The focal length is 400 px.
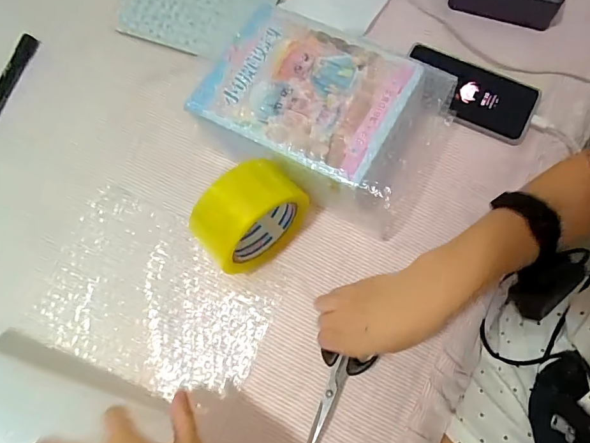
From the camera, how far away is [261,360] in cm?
41.5

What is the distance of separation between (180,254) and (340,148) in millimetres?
208

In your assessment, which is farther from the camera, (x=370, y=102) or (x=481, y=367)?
(x=481, y=367)

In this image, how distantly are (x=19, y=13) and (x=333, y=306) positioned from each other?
1.887 feet

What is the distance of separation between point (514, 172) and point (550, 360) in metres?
0.213

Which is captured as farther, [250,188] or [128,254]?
[128,254]

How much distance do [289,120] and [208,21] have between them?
0.808 ft

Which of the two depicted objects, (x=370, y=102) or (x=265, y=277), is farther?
(x=265, y=277)

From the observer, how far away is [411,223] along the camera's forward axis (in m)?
0.432

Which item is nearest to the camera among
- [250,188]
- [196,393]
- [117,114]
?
[250,188]

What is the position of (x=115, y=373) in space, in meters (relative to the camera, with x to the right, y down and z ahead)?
(-0.181, 0.156, 0.428)

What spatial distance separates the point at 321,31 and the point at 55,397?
0.436 m

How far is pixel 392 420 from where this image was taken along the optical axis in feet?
1.279

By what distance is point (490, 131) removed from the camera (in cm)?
44.9

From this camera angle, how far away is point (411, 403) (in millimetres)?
394

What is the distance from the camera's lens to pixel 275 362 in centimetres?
41.3

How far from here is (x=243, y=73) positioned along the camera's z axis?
16.95 inches

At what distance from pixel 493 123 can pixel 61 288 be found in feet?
1.703

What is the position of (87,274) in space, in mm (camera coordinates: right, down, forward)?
(-223, 58, 466)

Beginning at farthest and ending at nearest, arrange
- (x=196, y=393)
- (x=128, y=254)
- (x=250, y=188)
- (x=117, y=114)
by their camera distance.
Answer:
(x=117, y=114)
(x=128, y=254)
(x=196, y=393)
(x=250, y=188)

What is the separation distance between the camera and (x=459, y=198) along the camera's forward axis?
0.437 meters

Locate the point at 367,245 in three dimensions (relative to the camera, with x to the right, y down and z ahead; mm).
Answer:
(80, 26, 432)

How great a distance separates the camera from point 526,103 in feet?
1.457
